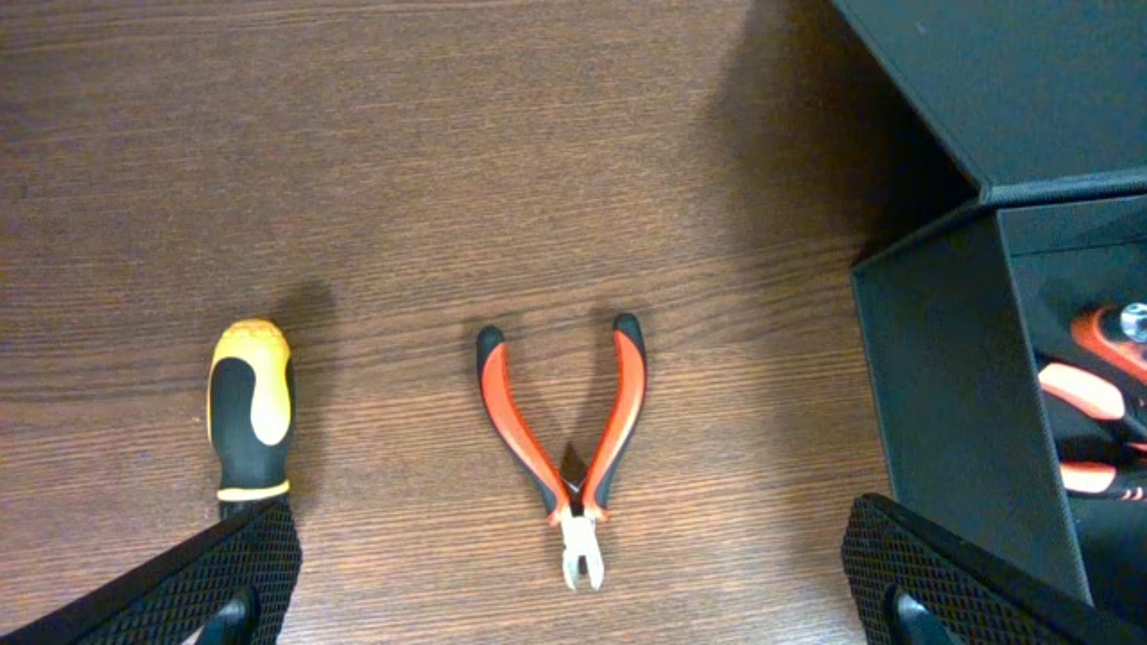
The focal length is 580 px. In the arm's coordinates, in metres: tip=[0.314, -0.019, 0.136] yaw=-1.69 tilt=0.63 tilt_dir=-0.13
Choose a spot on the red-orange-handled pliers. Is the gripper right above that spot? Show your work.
Red-orange-handled pliers: at (576, 502)
Where the gripper would land: (569, 467)
Gap right in the picture ≈ 0.003 m
Gap up in the picture ≈ -0.014 m
Picture right, in the arm's axes = (cos(yaw), sin(yaw)) = (cos(-1.69), sin(-1.69)) = (-0.119, -0.993)
Picture up, in the arm's axes = (-sin(yaw), cos(yaw)) = (0.993, -0.119)
Move = gap right × picture right + gap up × picture up = 0.003 × (-0.119, -0.993) + (-0.014) × (0.993, -0.119) = (-0.014, -0.001) m
New position = tip + move = (0.314, -0.019) + (-0.014, -0.001) = (0.300, -0.020) m
Length of the move = √((-0.014)² + (-0.001)²) = 0.014 m
Lined up (within 0.02 m)? 0.014 < 0.02, so yes
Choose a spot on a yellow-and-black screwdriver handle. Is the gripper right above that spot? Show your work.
Yellow-and-black screwdriver handle: at (248, 384)
Where the gripper would land: (569, 467)
Gap right in the picture ≈ -0.117 m
Gap up in the picture ≈ 0.029 m
Picture right, in the arm's axes = (cos(yaw), sin(yaw)) = (cos(-1.69), sin(-1.69)) = (-0.119, -0.993)
Picture up, in the arm's axes = (-sin(yaw), cos(yaw)) = (0.993, -0.119)
Move = gap right × picture right + gap up × picture up = -0.117 × (-0.119, -0.993) + 0.029 × (0.993, -0.119) = (0.043, 0.113) m
New position = tip + move = (0.314, -0.019) + (0.043, 0.113) = (0.357, 0.094) m
Length of the move = √(0.043² + 0.113²) = 0.121 m
Lined up (within 0.02 m)? 0.121 ≥ 0.02, so no
